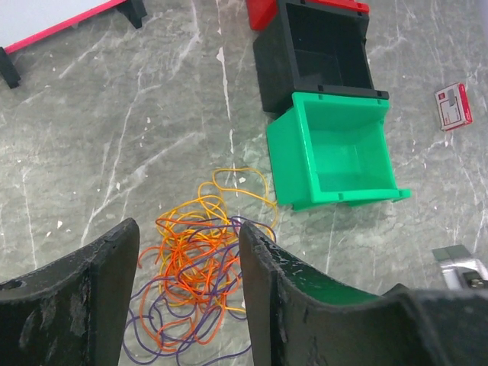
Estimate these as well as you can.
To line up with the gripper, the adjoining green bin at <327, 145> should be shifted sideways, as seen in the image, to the left.
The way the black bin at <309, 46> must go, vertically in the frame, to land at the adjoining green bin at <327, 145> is down.
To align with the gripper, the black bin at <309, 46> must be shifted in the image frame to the left.
